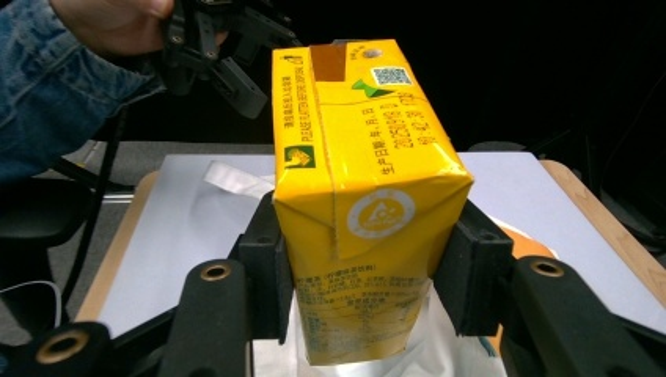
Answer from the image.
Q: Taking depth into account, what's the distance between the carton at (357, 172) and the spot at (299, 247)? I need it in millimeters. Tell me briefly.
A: ~22 mm
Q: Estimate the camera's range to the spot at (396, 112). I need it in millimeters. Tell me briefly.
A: Roughly 78 mm.
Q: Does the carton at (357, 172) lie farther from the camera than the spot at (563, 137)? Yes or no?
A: no
